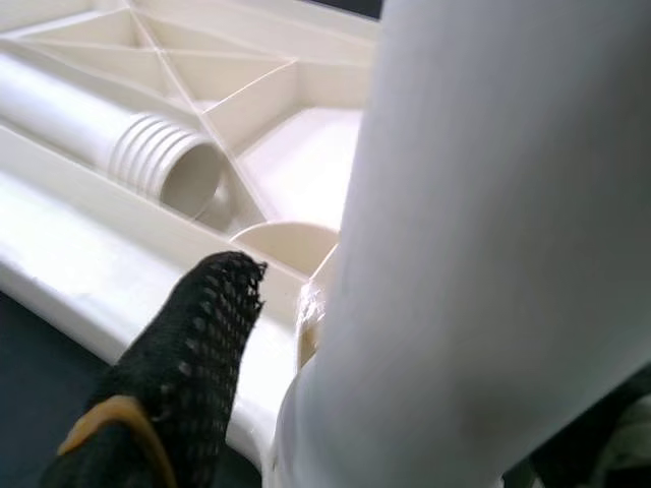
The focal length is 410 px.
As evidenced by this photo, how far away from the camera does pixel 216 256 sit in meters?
0.091

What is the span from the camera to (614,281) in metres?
0.050

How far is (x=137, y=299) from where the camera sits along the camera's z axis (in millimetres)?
148

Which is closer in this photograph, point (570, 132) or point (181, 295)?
point (570, 132)

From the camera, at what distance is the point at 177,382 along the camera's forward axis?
0.059 m

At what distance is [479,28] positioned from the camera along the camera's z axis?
4.6 centimetres

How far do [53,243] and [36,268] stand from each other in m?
0.014

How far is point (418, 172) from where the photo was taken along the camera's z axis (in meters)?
0.052

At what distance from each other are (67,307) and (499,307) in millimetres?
151

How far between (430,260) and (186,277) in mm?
50

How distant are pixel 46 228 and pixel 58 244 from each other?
0.013 metres

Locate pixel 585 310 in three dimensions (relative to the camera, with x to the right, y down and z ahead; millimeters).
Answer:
(33, 9, 52)

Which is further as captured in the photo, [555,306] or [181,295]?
[181,295]

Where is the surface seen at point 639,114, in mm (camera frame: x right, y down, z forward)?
(34, -13, 44)

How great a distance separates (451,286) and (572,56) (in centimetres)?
3.0

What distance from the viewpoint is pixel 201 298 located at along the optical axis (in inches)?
2.85

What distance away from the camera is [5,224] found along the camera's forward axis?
0.169 m

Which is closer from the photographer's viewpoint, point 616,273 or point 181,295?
point 616,273

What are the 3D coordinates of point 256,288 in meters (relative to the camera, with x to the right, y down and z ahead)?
(-0.016, 0.012, 0.092)

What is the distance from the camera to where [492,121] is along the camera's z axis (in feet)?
0.155
